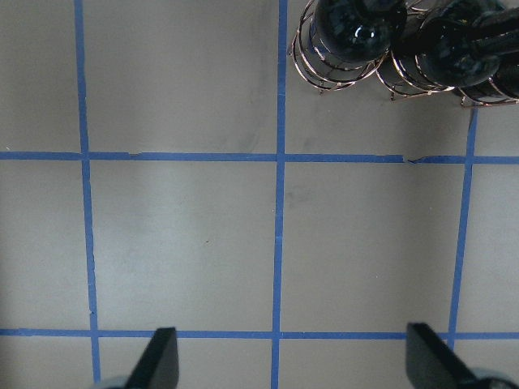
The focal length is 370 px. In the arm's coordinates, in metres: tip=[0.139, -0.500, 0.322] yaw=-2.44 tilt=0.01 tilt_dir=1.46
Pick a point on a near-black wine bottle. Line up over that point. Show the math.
Near-black wine bottle: pixel (352, 32)
Where the gripper would land: (272, 215)
Gap right in the image ≈ 0.057 m
Gap up in the image ≈ 0.168 m
Image right, in the arm's axes = (cos(yaw), sin(yaw)) = (cos(-2.44), sin(-2.44)) = (-0.764, -0.645)
Image up, in the arm's axes = (-sin(yaw), cos(yaw)) = (0.645, -0.764)
Move = gap right × image right + gap up × image up = 0.057 × (-0.764, -0.645) + 0.168 × (0.645, -0.764) = (0.065, -0.165) m
Goal = tip + move = (0.139, -0.500) + (0.065, -0.165) = (0.204, -0.665) m
Distance to move = √(0.065² + (-0.165)²) = 0.177 m
Already lined up (within 0.02 m)? 0.177 ≥ 0.02, so no
